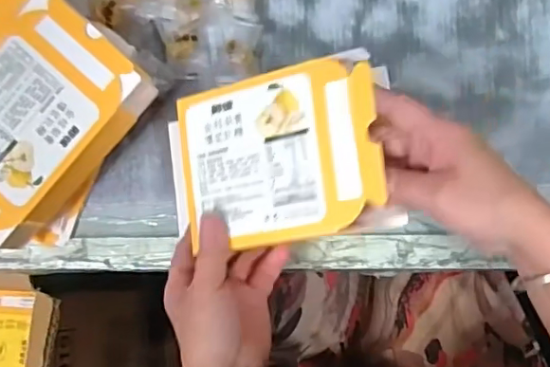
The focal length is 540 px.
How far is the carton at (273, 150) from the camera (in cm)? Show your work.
Opposite edges: (173, 180), (381, 150)
Physical span ≈ 13.3 cm
Span in pixels = √((381 - 173)² + (180 - 150)²) = 210 px
Distance = focal length × physical span / span in pixels = 540 × 13.3 / 210 = 34.2 cm
